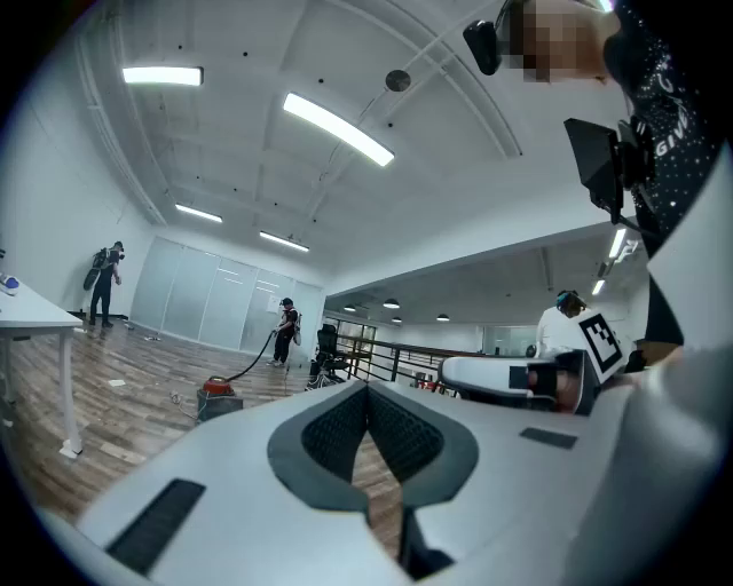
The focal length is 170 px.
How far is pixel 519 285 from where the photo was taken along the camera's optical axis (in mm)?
4994

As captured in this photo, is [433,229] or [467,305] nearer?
[433,229]

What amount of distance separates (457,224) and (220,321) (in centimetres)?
598.9

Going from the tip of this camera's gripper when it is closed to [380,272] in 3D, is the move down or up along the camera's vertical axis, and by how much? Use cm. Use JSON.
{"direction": "up", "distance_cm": 49.7}

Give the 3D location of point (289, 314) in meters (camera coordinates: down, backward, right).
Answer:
(0.511, -4.150, -1.960)

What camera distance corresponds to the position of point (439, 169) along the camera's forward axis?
2.550 meters

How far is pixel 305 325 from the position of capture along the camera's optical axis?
5.374 m

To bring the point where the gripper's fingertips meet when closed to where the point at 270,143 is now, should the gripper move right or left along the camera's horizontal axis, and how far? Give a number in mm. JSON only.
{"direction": "left", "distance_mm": 1772}

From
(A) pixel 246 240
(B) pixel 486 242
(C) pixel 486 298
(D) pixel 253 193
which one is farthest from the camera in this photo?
(C) pixel 486 298

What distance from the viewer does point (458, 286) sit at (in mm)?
6188

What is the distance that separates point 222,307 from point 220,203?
296.5 centimetres

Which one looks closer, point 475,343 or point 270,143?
point 270,143

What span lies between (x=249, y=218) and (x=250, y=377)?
4.423 m

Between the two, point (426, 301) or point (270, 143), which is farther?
point (426, 301)

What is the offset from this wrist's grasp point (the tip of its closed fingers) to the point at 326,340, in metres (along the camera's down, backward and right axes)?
(0.951, -3.498, -0.863)

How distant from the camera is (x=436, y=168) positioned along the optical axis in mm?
2540

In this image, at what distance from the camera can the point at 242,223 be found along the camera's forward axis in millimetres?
4512

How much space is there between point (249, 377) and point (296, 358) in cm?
252.6

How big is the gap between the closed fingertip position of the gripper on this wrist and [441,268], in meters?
2.771

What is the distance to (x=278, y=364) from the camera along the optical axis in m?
3.986

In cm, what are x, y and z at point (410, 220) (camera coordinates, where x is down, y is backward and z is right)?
(-145.8, -320.3, 86.5)

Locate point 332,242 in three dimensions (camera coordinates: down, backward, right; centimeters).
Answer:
(-167.7, -537.7, -109.1)

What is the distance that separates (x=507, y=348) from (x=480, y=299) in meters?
3.077

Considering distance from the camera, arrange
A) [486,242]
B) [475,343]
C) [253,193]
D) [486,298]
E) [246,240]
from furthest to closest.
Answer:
[475,343] > [486,298] > [246,240] > [253,193] > [486,242]

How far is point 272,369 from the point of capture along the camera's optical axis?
11.523ft

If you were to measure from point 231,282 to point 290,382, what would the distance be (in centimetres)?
348.1

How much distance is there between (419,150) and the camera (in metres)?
2.288
